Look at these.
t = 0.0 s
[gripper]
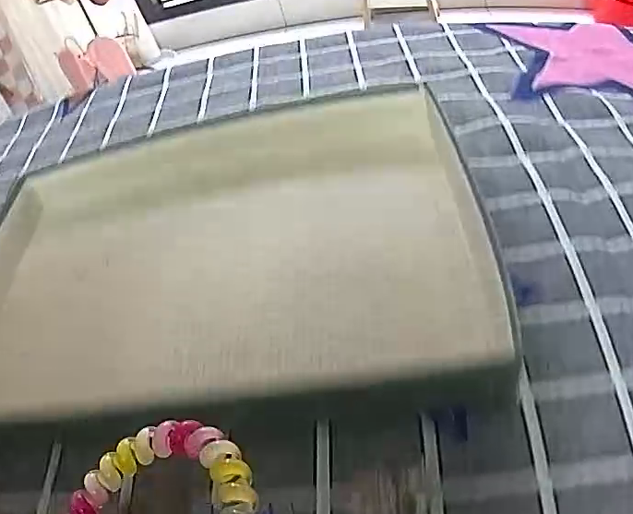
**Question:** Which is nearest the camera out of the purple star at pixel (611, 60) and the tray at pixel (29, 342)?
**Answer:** The tray

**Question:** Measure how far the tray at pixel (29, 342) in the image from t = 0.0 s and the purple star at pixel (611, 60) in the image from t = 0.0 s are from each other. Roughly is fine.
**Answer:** 0.47 m

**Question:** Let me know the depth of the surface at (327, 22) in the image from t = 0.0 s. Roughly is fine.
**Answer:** 1.97 m

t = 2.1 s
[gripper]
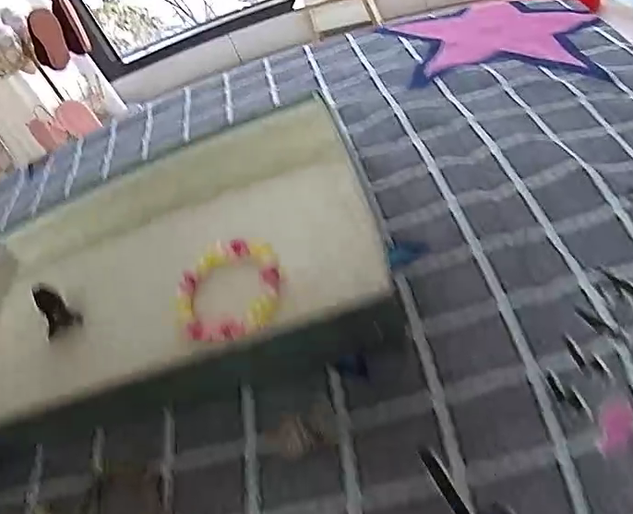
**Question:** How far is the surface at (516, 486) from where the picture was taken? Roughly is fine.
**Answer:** 0.19 m

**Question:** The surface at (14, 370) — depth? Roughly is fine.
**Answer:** 0.33 m

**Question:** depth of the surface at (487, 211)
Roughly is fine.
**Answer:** 0.30 m

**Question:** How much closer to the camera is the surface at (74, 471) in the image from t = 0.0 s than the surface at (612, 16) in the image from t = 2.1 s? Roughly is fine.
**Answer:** 1.40 m

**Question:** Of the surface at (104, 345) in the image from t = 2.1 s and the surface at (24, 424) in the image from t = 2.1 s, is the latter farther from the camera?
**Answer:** No

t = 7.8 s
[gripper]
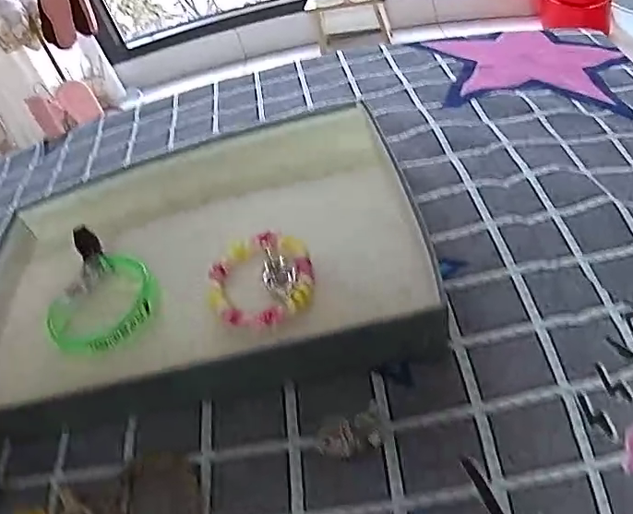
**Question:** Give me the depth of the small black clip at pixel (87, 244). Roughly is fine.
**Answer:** 0.36 m

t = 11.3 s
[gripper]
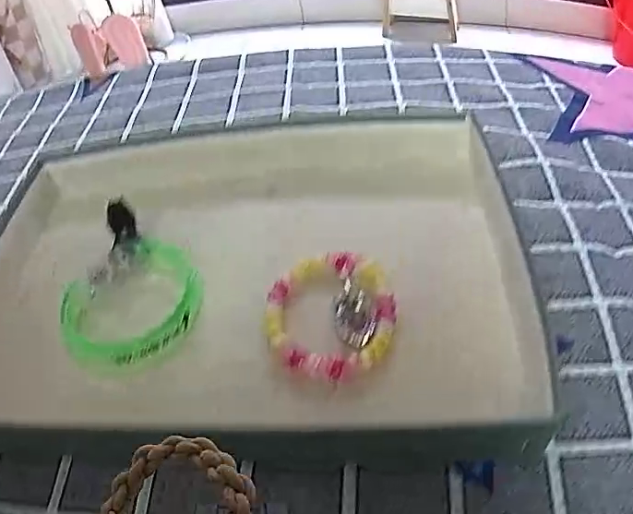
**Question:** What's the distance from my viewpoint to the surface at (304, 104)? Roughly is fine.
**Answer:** 0.43 m

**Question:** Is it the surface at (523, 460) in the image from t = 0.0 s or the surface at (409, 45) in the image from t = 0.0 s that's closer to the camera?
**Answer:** The surface at (523, 460) in the image from t = 0.0 s

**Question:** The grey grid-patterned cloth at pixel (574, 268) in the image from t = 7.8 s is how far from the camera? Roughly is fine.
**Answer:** 0.29 m

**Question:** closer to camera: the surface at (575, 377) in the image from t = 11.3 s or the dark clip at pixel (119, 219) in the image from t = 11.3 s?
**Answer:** The surface at (575, 377) in the image from t = 11.3 s

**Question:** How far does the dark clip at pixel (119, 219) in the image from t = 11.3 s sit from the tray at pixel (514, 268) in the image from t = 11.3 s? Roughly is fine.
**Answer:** 0.21 m

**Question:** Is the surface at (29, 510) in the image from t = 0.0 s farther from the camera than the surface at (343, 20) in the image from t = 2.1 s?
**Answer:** No

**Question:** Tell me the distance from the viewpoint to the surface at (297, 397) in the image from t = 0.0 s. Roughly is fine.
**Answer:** 0.20 m

